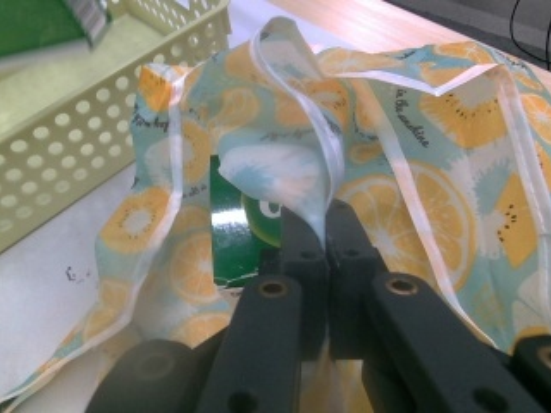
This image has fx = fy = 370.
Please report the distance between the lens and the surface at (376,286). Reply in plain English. The surface at (376,286) sits 7.2 centimetres from the camera.
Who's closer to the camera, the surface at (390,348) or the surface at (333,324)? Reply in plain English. When the surface at (390,348) and the surface at (333,324) are compared by distance to the camera, the closer is the surface at (390,348).
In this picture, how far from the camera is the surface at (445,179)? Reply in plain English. The camera is separated from the surface at (445,179) by 17.7 centimetres.
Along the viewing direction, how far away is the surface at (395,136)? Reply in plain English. The surface at (395,136) appears at a camera distance of 17.2 centimetres.
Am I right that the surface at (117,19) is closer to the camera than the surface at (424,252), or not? no
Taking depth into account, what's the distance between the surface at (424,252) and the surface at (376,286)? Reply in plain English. A string stretched from the surface at (424,252) to the surface at (376,286) would measure 11.8 centimetres.
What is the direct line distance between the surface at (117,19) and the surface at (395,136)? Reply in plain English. The surface at (395,136) lies at a distance from the surface at (117,19) of about 36.8 centimetres.
